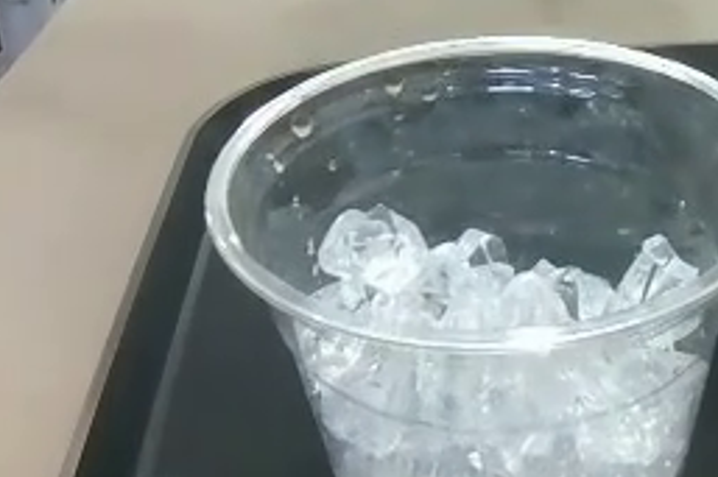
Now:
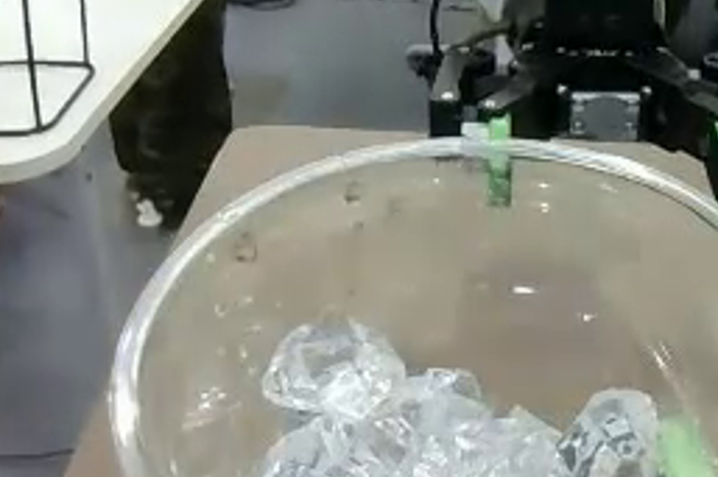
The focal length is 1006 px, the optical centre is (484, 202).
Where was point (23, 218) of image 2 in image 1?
hidden
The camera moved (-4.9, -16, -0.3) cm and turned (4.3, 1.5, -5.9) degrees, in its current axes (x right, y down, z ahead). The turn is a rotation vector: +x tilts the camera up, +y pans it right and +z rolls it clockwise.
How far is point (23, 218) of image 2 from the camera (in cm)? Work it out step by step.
Same point in image 1: hidden, so can't triangulate
Depth ≈ 225.0 cm
